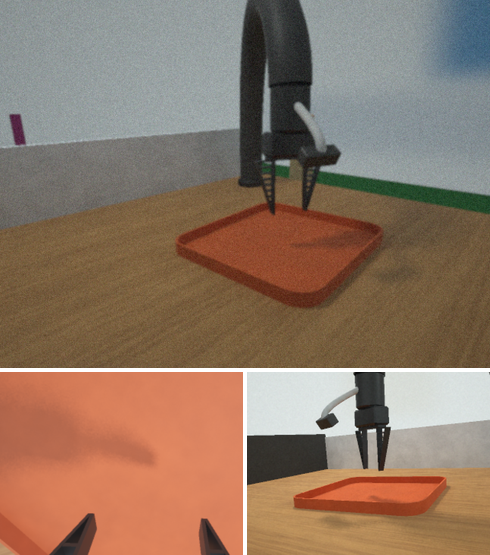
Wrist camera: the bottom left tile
**Does the camera see pixel (x=117, y=528) from a shorter distance than pixel (x=218, y=459)? (Y/N)**
N.

**Does the camera see the tray at pixel (x=168, y=437) from a shorter distance than pixel (x=97, y=505)? (Y/N)**
Y.

**What's the camera depth reading for pixel (x=86, y=443), in metres?**
About 0.191 m.

**What distance separates pixel (x=3, y=419) from the camera, in metres?**
About 0.193 m.

**Depth of pixel (x=137, y=444) from the viewer, in metres?**
About 0.184 m.

